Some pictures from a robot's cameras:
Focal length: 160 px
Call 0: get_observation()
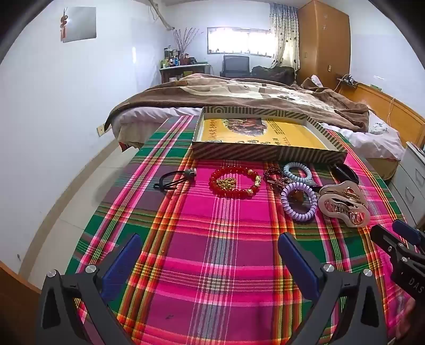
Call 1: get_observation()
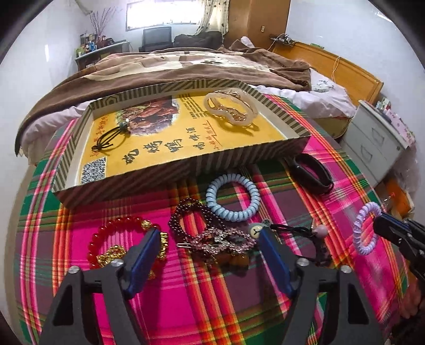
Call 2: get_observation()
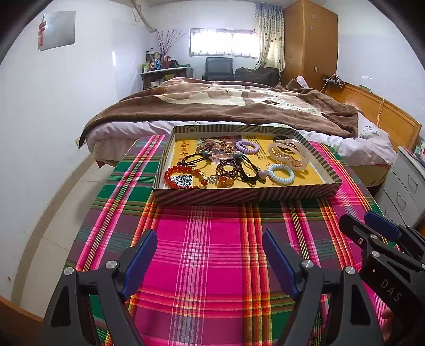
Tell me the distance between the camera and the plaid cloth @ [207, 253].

~184 mm

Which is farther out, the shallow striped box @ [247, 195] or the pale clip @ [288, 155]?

the pale clip

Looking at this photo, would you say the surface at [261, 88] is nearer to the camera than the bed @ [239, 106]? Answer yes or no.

no

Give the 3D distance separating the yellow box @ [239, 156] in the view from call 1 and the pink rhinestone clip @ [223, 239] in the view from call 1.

~88 mm

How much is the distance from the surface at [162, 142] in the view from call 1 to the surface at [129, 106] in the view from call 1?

~161 mm

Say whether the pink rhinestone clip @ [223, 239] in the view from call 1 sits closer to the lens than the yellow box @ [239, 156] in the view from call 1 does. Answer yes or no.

yes

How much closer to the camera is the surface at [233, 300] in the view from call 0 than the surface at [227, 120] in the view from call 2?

512 mm

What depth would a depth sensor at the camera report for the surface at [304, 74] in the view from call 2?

~1438 mm

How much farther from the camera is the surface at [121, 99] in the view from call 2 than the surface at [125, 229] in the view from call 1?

1436 mm

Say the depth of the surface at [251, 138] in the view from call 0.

~338 mm

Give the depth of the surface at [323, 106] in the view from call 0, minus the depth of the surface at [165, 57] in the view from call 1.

206 mm

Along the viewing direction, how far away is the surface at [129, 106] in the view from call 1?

~270 mm

